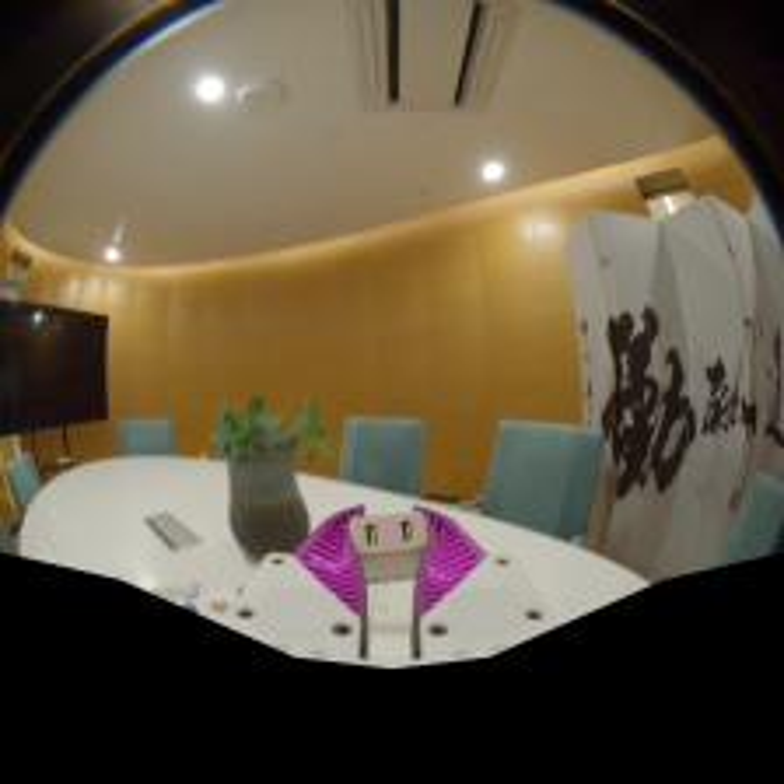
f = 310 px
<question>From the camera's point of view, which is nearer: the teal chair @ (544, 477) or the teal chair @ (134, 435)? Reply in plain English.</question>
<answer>The teal chair @ (544, 477) and the teal chair @ (134, 435) differ in depth, and the closer of them is the teal chair @ (544, 477).</answer>
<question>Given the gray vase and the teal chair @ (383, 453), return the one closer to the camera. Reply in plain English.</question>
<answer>Between the gray vase and the teal chair @ (383, 453), the one that comes first in depth is the gray vase.</answer>
